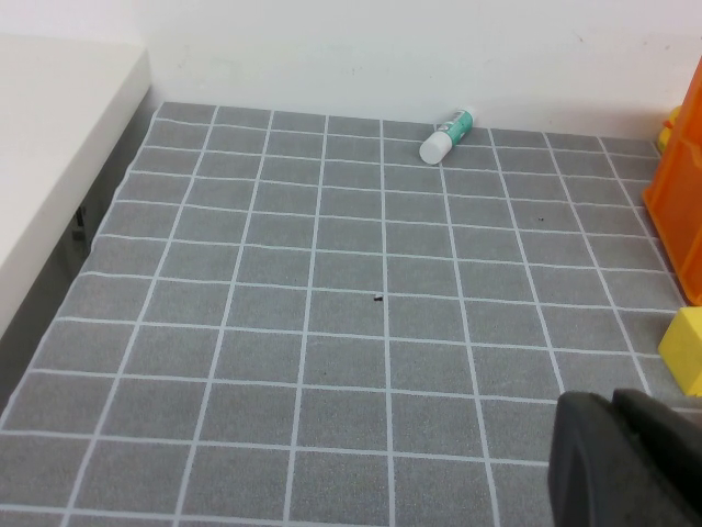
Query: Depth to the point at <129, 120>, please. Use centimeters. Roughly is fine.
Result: 51 centimeters
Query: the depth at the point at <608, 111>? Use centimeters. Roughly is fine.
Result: 57 centimeters
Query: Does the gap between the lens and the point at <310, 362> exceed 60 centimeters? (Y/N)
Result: N
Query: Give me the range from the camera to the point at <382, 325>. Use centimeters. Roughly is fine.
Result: 38 centimeters
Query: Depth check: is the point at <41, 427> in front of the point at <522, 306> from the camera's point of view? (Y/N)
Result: Y
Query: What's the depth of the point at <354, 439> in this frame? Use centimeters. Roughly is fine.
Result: 32 centimeters
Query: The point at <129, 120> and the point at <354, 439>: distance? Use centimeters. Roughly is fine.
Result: 32 centimeters
